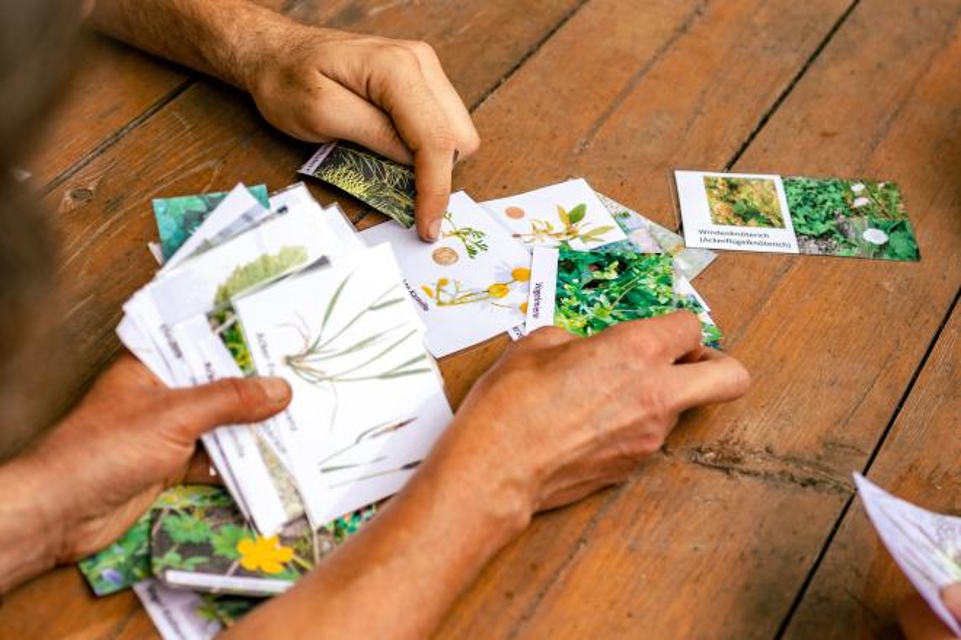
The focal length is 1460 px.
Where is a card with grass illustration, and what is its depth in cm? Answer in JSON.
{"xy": [344, 376], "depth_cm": 60.1}
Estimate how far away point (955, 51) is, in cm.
81.7
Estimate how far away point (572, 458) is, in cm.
58.2
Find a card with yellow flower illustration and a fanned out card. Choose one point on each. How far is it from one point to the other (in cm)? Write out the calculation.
Card with yellow flower illustration: at (238, 549), depth ≈ 56.8 cm
Fanned out card: at (794, 216), depth ≈ 71.9 cm
Difference in the image plane ≈ 28.7 cm
Depth difference = 71.9 - 56.8 = 15.1 cm
Distance = √(difference in the image plane² + depth difference²) = √(28.7² + 15.1²) = 32.4 cm
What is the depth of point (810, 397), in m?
0.647
